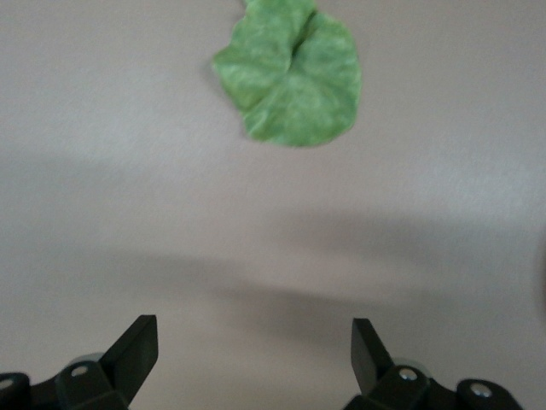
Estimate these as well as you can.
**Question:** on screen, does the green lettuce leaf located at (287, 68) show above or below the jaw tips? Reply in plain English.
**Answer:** In the image, the green lettuce leaf located at (287, 68) is above the jaw tips.

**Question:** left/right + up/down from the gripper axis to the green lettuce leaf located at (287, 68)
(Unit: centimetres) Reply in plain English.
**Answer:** The sideways and vertical offset from the gripper's axis to the green lettuce leaf located at (287, 68) is 1.8 centimetres to the right and 15.6 centimetres up.

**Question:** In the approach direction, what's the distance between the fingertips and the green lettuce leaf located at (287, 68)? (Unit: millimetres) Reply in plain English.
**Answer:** Projected onto the approach axis, the distance from the fingertips to the green lettuce leaf located at (287, 68) comes to 86 millimetres.

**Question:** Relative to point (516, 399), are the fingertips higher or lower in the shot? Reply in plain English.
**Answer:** In the shot, the fingertips appear higher than point (516, 399).

